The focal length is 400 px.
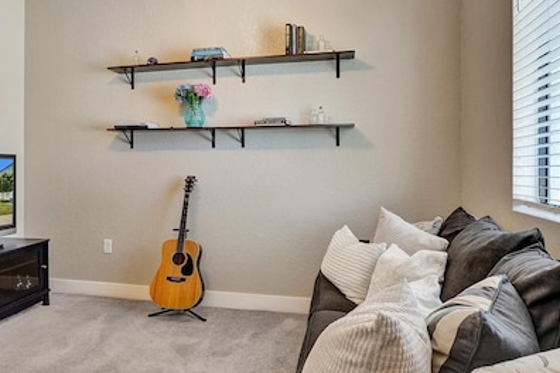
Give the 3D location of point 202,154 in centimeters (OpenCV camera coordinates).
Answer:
(-63, -25, 317)

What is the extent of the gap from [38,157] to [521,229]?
11.8 feet

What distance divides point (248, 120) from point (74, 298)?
6.79 feet

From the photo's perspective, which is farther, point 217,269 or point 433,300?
point 217,269

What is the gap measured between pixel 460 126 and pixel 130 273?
279 centimetres

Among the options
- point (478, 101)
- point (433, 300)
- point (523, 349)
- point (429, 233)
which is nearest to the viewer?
point (523, 349)

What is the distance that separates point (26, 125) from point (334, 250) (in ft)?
9.79

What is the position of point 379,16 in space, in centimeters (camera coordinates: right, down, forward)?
(71, -123, 295)

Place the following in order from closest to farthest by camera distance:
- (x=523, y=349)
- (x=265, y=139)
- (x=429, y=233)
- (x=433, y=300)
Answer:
(x=523, y=349) → (x=433, y=300) → (x=429, y=233) → (x=265, y=139)

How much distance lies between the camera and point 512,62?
208 centimetres

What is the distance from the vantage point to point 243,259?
3.13 meters

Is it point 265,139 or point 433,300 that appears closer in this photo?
point 433,300

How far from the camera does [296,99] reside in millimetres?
3035

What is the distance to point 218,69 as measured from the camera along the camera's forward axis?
10.2ft

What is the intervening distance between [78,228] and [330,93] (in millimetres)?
2394

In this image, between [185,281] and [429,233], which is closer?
[429,233]

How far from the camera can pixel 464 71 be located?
9.10 feet

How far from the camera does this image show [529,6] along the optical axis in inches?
72.8

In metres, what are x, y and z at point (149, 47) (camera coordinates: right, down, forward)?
(-1.08, -1.14, 3.22)

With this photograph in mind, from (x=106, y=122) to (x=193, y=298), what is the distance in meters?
1.67

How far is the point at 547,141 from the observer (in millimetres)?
1821

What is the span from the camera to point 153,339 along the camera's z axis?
2491 mm

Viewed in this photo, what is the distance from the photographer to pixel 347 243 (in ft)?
6.91
